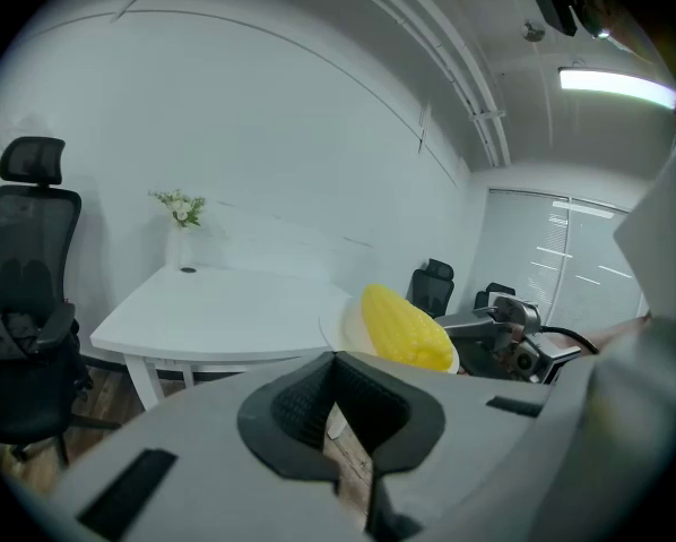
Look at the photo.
How far back from the lens is the table at (228, 310)? Report lengths in meters. approximately 0.440 meters
If I'm looking through this camera, how far away is the point at (406, 246)? Report lengths in meters. approximately 1.488 meters
From the camera's viewpoint, is the point at (216, 209) closer in than the point at (284, 174)? yep
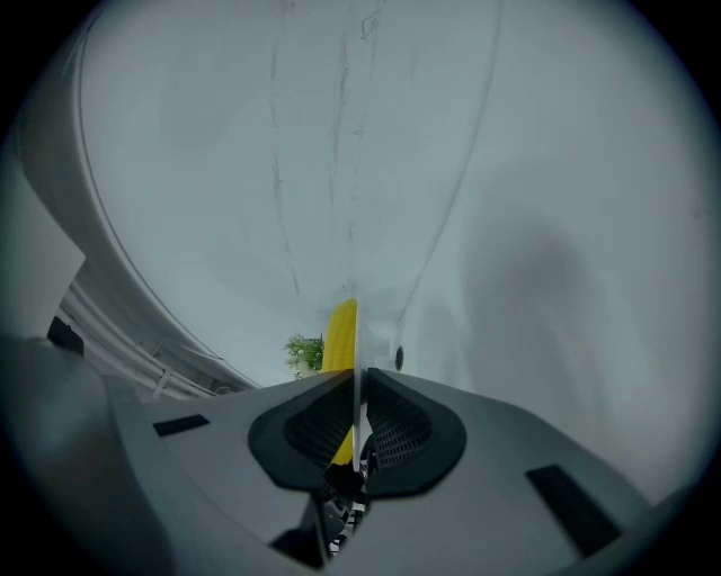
How far back from the lens is the point at (503, 233)? Report lengths in meters. approximately 0.137 meters
If I'm looking through this camera, how far away is the point at (227, 167)? Report lengths in meters. approximately 0.236 meters
From the camera's viewpoint, is the point at (310, 190) closer in than the point at (402, 345)? yep
